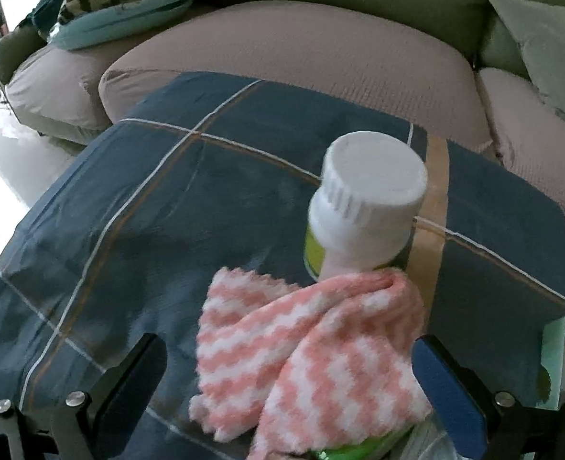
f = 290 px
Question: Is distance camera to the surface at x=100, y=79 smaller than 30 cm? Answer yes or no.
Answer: No

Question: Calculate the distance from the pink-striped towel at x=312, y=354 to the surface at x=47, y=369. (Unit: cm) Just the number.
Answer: 18.9

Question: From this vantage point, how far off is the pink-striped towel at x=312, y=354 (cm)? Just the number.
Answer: 13.3

